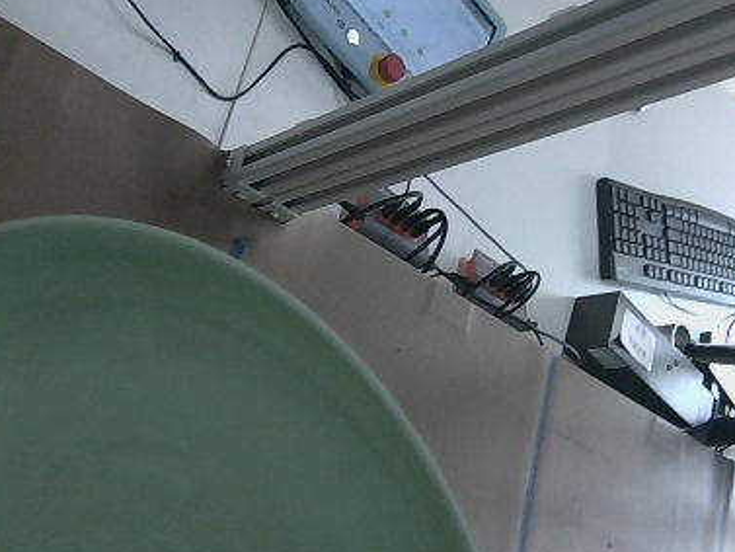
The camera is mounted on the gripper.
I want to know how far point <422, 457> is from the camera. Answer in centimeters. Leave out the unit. 19.2
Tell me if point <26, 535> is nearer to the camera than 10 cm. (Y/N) N
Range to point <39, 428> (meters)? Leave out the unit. 0.207
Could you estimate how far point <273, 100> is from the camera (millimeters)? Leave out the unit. 885
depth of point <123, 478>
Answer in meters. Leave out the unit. 0.203
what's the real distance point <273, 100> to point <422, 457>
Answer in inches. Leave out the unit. 28.7
